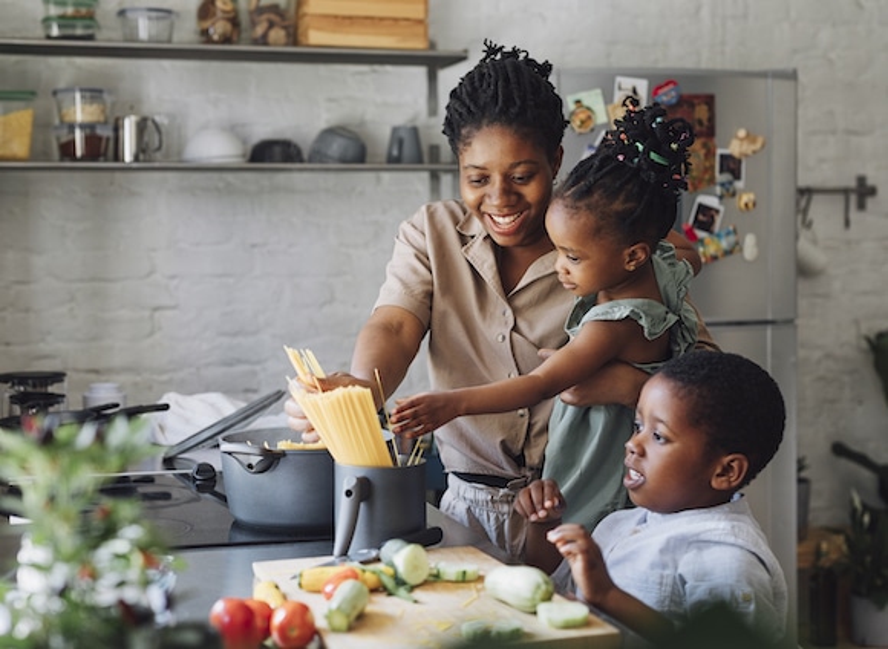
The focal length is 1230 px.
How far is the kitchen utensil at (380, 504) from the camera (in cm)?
142.1
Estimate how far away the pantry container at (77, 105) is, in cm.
360.9
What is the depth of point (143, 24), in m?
3.650
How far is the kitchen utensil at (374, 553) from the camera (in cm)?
139.7
